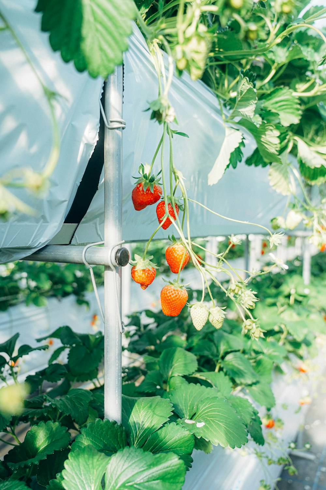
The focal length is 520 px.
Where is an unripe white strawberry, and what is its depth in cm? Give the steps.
Pixel: (199, 315)
Opposite edges: (199, 302), (199, 330)
Size in the image = 330 - 302 = 28 px
Real size ~ 2.9 cm
Distance from the camera = focal length * real size / size in the image = 520 * 2.9 / 28 = 53.9 cm
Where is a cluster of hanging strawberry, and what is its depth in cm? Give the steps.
Pixel: (173, 255)
Opposite edges: (139, 167), (196, 329)
Size in the image = sqrt((196 - 139)**2 + (329 - 167)**2) = 172 px
Real size ~ 19.0 cm
Distance from the camera = focal length * real size / size in the image = 520 * 19.0 / 172 = 57.4 cm
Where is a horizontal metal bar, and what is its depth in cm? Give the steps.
Pixel: (71, 254)
Opposite edges: (22, 258), (109, 256)
Size in the image = sqrt((109 - 22)**2 + (258 - 256)**2) = 87 px
Real size ~ 9.1 cm
Distance from the camera = focal length * real size / size in the image = 520 * 9.1 / 87 = 54.4 cm
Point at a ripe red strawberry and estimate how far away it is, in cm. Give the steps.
Pixel: (145, 190)
Opposite edges: (140, 210), (143, 165)
Size in the image = sqrt((143 - 140)**2 + (210 - 165)**2) = 45 px
Real size ~ 5.1 cm
Distance from the camera = focal length * real size / size in the image = 520 * 5.1 / 45 = 58.9 cm
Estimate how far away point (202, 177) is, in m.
0.82
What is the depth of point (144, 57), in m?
0.62
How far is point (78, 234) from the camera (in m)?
0.66
